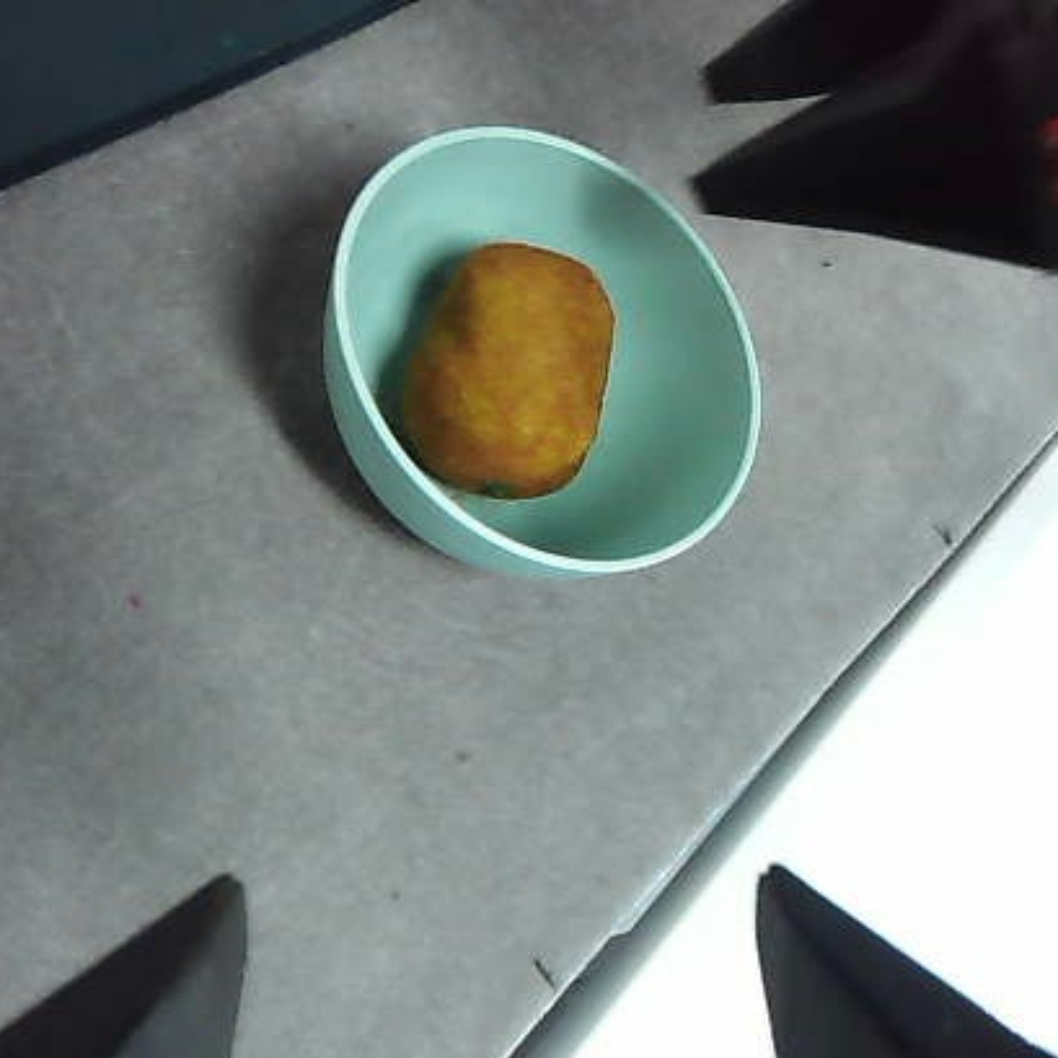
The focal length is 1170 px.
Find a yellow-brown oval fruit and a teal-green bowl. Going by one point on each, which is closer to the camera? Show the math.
Yellow-brown oval fruit: at (505, 386), depth ≈ 30.0 cm
Teal-green bowl: at (673, 453), depth ≈ 33.0 cm
Depths: 30.0 < 33.0
Closer to the camera: yellow-brown oval fruit
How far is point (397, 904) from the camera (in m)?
0.295
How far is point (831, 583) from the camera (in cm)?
38.8
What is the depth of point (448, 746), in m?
0.313
